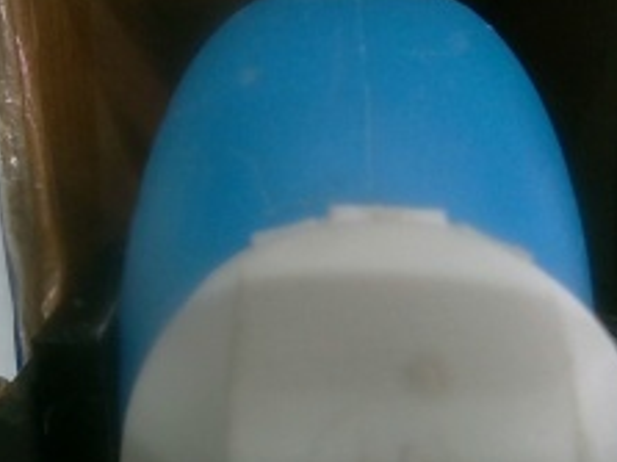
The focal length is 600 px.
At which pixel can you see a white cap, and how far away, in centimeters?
[385,410], 5.5 centimeters

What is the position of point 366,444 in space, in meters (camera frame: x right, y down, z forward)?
(0.005, 0.019, 0.054)

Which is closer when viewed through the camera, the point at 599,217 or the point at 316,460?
the point at 316,460

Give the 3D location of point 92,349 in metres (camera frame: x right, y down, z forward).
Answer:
(-0.026, 0.014, 0.070)

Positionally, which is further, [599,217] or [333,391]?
[599,217]

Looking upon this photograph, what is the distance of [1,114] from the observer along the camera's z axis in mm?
79

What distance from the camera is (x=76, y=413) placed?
0.238 feet

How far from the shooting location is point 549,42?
0.13 meters

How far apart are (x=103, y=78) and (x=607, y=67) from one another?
8.9cm

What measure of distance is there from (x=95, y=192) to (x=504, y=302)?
0.197 ft

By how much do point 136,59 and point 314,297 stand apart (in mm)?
88

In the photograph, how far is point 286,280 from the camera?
6.2cm

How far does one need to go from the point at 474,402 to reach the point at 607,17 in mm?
81

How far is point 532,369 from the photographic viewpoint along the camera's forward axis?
58mm

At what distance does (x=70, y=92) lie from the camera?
9.5 cm

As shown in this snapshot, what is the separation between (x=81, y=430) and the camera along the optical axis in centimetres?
7.3

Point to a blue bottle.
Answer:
(358, 134)

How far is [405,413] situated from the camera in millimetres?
55
